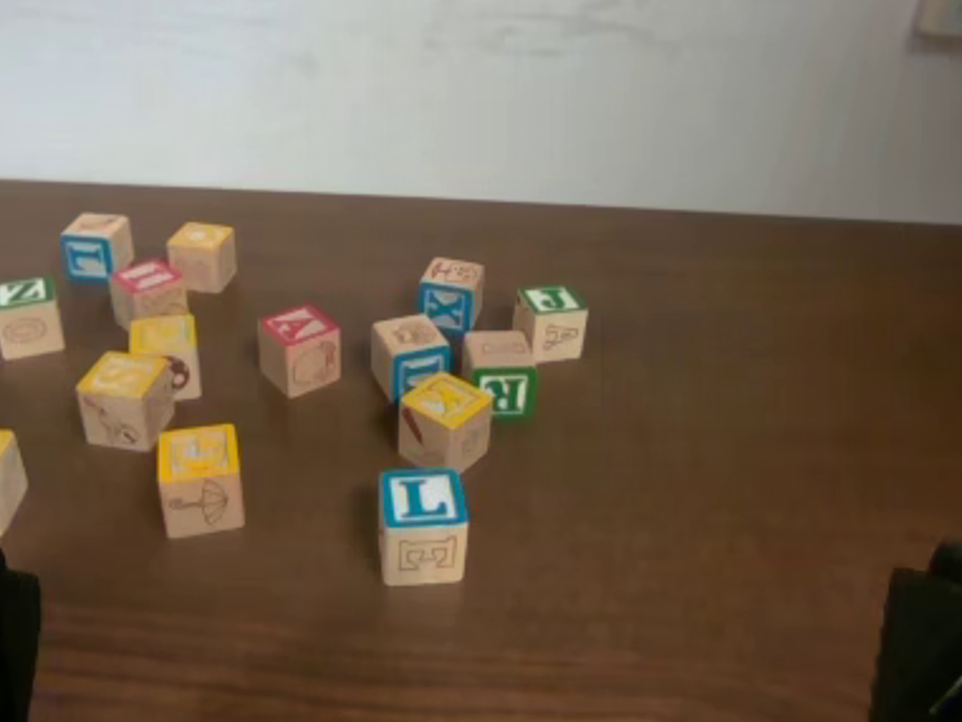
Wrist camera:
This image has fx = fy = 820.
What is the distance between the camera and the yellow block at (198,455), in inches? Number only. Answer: 13
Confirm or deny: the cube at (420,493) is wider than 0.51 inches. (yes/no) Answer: Yes
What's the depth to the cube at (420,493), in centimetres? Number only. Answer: 31
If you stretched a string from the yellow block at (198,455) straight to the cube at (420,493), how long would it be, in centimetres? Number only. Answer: 9
